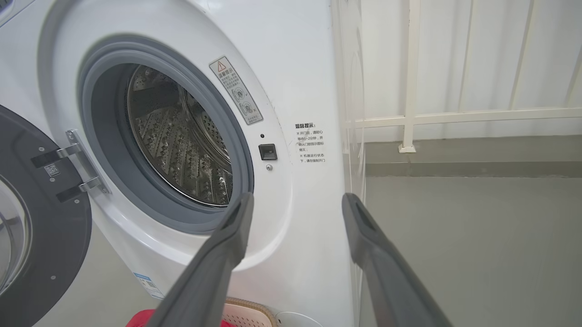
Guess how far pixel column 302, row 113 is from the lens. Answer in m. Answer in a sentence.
Pixel column 302, row 113 sits 0.219 m from the camera.
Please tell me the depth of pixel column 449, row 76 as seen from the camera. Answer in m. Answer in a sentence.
From where the picture was taken, pixel column 449, row 76 is about 0.817 m away.
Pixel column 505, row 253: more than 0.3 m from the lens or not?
yes
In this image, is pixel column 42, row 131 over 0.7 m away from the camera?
no
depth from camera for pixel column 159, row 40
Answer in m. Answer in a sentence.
Pixel column 159, row 40 appears at a camera distance of 0.249 m.
